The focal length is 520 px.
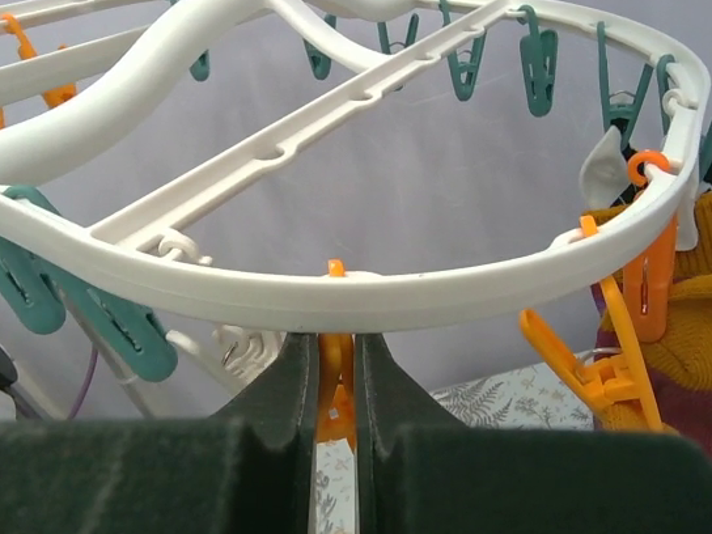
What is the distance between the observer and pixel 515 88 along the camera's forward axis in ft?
1.653

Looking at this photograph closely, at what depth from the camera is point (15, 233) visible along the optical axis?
0.406ft

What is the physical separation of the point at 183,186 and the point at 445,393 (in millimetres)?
556

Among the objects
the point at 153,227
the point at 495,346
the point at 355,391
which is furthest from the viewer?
the point at 495,346

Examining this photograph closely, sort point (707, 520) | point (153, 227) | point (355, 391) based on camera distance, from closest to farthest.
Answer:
point (707, 520)
point (355, 391)
point (153, 227)

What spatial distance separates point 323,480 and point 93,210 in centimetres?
62.0

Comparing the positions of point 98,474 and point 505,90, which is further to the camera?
point 505,90

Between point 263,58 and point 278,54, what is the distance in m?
0.015

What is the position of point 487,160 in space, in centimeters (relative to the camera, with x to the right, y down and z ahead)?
(13.7, -11.2, 54.0)

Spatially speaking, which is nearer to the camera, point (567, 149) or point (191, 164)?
point (567, 149)

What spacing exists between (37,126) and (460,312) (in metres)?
0.132

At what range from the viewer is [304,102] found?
52.5cm

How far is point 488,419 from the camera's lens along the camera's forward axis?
1.873ft

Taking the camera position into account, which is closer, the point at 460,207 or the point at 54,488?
the point at 54,488

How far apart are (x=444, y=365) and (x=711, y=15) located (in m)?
0.455

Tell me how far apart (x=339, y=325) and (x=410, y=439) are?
77 millimetres

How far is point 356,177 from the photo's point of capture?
1.839ft

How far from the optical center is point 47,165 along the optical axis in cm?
14.8

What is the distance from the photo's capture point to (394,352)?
66.1 centimetres

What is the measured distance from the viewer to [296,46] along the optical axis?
0.498 m

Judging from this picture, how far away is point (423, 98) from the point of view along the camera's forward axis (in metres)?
0.515

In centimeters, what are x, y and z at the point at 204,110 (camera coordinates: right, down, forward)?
(-16.0, -16.6, 53.9)

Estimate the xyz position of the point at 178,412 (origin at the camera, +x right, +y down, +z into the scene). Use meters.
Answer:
(-0.266, 0.219, 0.765)
